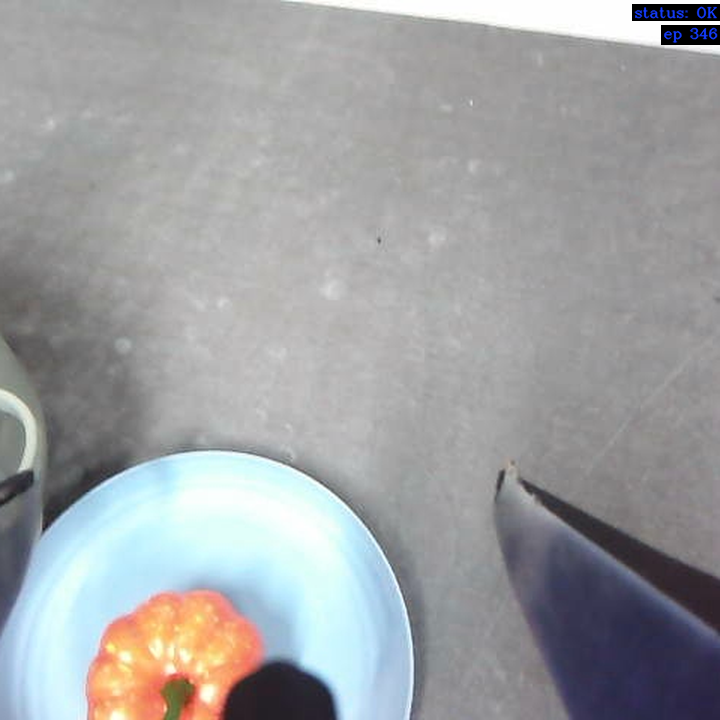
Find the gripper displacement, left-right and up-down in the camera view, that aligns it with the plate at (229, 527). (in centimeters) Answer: 2.1 cm to the left / 14.6 cm down.
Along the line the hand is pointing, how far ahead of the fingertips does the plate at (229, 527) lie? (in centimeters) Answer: 19.3 cm.
